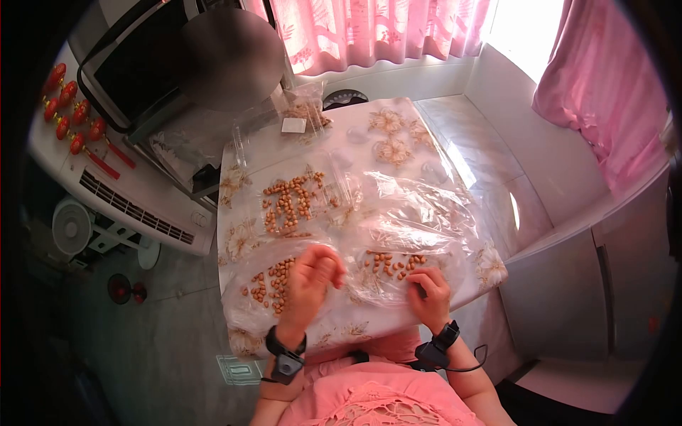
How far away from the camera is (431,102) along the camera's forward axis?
53.40 inches

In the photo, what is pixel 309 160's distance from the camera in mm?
541

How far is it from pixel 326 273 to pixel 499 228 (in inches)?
42.91

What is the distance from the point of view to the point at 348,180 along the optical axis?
474 mm

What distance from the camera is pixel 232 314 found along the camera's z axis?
0.36 metres

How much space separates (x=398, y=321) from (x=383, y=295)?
0.231ft

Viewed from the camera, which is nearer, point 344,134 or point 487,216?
point 344,134

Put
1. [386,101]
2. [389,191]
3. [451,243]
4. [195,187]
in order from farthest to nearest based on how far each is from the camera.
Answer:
[195,187], [386,101], [389,191], [451,243]

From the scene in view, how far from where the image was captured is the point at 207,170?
69.2cm

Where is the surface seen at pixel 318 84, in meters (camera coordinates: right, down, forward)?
(-0.096, -0.345, 0.527)

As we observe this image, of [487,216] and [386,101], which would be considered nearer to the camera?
[386,101]

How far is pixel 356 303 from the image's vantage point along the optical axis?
406 mm

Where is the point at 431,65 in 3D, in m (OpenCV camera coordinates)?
(0.467, -0.857, 1.032)

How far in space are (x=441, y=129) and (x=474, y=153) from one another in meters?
0.27

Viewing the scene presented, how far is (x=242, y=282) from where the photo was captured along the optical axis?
35.7 cm

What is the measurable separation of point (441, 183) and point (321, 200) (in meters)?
0.29

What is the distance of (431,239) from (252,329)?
1.309ft

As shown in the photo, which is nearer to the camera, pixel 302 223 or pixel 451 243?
pixel 451 243

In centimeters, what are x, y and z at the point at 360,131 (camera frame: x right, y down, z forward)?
(1.9, -21.1, 57.1)

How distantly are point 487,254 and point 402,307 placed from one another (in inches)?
8.90

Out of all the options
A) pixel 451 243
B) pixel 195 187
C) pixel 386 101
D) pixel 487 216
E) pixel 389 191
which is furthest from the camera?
pixel 487 216

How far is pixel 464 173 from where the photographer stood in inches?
74.13

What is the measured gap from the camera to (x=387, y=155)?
53.4cm
